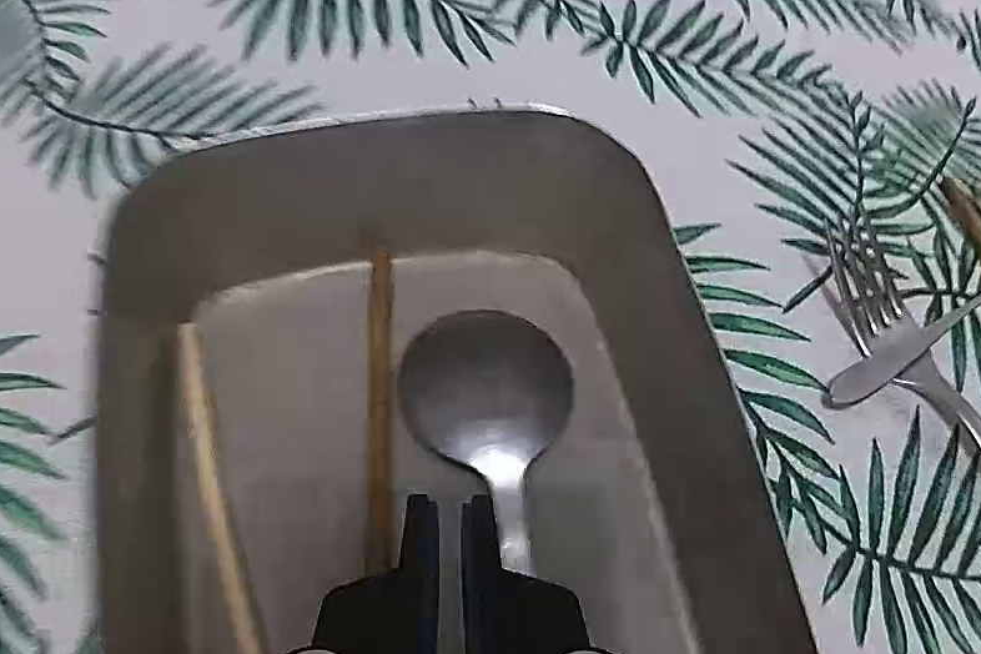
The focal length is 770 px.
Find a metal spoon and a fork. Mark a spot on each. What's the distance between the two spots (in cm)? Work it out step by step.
Metal spoon: pixel (488, 388), depth ≈ 19.3 cm
Fork: pixel (869, 298), depth ≈ 22.3 cm
Offset in the image plane ≈ 12.8 cm
Depth offset = 22.3 - 19.3 = 3.0 cm
Total distance = √(offset in the image plane² + depth offset²) = √(12.8² + 3.0²) = 13.1 cm
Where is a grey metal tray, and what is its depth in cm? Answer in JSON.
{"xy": [529, 215], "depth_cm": 20.6}
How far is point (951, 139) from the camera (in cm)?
27.1
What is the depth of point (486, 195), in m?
0.20
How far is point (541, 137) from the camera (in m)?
0.18
